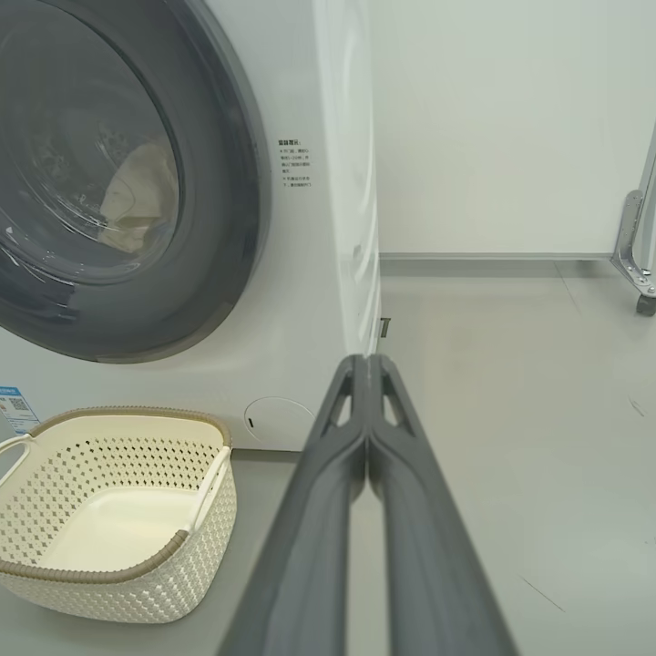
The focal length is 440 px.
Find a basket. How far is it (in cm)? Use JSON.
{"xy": [96, 531], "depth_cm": 58.1}
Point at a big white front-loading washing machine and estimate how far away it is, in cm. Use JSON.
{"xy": [39, 128], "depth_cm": 50.3}
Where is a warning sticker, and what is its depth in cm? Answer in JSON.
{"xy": [6, 394], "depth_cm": 64.6}
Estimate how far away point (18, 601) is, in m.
0.51
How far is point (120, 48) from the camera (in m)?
0.39
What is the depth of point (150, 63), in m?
0.38
